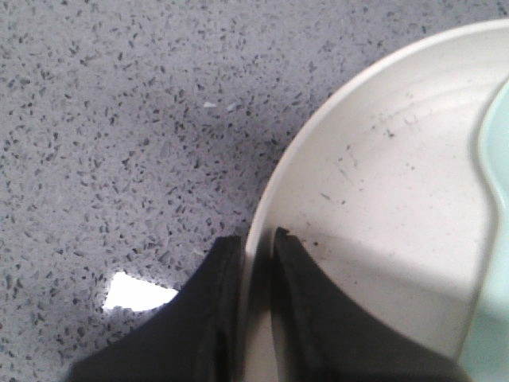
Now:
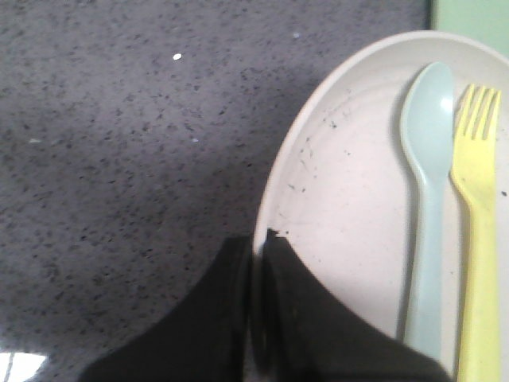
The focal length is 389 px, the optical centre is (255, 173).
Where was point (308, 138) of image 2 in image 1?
moved
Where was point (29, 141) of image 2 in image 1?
[204, 104]
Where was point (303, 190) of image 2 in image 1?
moved
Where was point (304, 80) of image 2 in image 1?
out of view
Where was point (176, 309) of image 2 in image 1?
on the gripper
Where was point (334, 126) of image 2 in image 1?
moved
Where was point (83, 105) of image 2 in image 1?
[270, 58]
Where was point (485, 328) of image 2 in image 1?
out of view
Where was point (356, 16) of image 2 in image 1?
out of view
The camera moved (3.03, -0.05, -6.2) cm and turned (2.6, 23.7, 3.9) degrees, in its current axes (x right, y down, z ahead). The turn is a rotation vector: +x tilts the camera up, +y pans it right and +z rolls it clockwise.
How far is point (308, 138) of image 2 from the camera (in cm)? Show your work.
Same point in image 1: it moved, so can't triangulate
Depth by eye ≈ 14.7 cm
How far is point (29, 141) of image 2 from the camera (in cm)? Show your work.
Same point in image 1: (204, 104)
Lens distortion: small
With the camera's turn undone = (204, 104) rotated by (-2.6, -23.7, -3.9) degrees = (16, 123)
Parallax in y = 123 - 141 = -18 px
Pixels from centre = 123 - 173 = -50 px
Depth = (focal length * move down - pixels from centre * move ahead) / parallax = (389 * (-0.05) - (-50) * (-6.2)) / (-18) = (-19.45 - 310) / (-18) = -329.45 / (-18) = 18.3 cm
